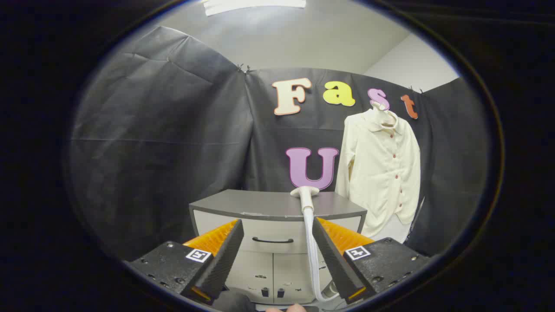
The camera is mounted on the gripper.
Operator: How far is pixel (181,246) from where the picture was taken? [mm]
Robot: About 66mm.
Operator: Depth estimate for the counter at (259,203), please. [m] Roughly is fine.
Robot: About 0.46m.
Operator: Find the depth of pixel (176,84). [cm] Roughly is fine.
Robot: Roughly 37cm from the viewpoint.
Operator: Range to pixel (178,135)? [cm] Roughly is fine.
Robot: It's about 46cm away.
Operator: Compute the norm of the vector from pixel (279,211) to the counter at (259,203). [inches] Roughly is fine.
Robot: About 4in apart.
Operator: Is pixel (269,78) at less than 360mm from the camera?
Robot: no
